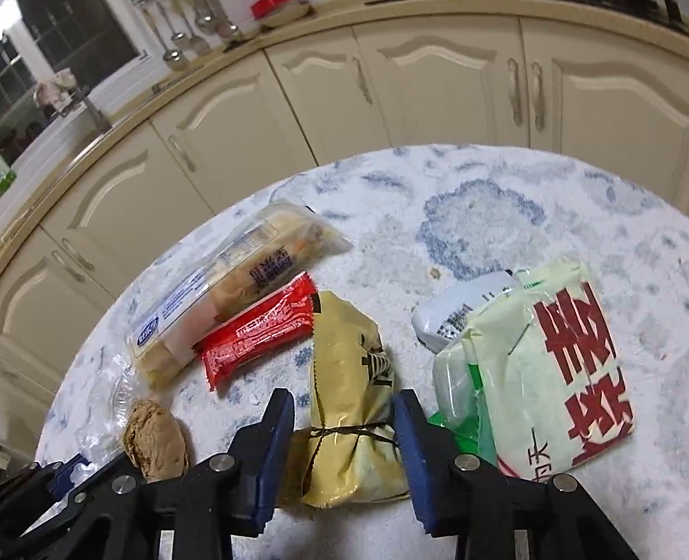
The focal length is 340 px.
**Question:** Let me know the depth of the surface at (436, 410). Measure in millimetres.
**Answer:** Measured from the camera, the surface at (436, 410) is 118 millimetres away.

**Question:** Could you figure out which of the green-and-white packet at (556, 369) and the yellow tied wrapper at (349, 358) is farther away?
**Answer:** Comparing how far the green-and-white packet at (556, 369) and the yellow tied wrapper at (349, 358) are from the camera, the farther is the yellow tied wrapper.

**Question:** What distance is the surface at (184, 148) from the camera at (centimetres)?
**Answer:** From the lens, the surface at (184, 148) is about 87.4 centimetres away.

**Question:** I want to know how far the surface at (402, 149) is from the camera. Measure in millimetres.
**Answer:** From where the picture was taken, the surface at (402, 149) is about 242 millimetres away.

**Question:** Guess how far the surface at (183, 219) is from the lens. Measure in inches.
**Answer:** Along the camera's viewing axis, the surface at (183, 219) is 38.1 inches out.

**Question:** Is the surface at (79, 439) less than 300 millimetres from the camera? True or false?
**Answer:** True

